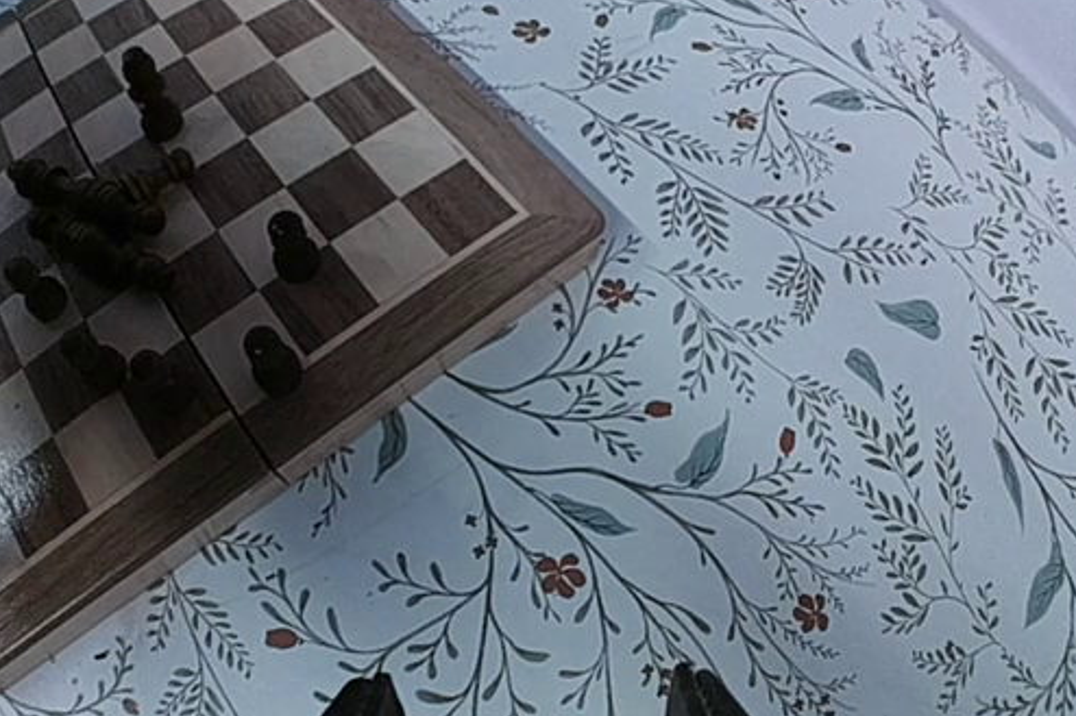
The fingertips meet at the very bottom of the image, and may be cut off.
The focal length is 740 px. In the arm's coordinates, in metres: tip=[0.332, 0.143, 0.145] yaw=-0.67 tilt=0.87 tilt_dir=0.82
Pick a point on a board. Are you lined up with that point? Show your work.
Board: at (549, 242)
Spot straight below the gripper: (492, 674)
Error right in the picture ≈ 0.021 m
Error up in the picture ≈ 0.141 m
Picture right, in the arm's axes = (cos(yaw), sin(yaw)) = (cos(-0.67), sin(-0.67)) = (0.784, -0.621)
Picture up, in the arm's axes = (-sin(yaw), cos(yaw)) = (0.621, 0.784)
Move = error right × picture right + error up × picture up = 0.021 × (0.784, -0.621) + 0.141 × (0.621, 0.784) = (0.104, 0.098) m
New position = tip + move = (0.332, 0.143) + (0.104, 0.098) = (0.436, 0.241) m
Distance to move = √(0.104² + 0.098²) = 0.143 m
Lined up (within 0.02 m)? 0.143 ≥ 0.02, so no
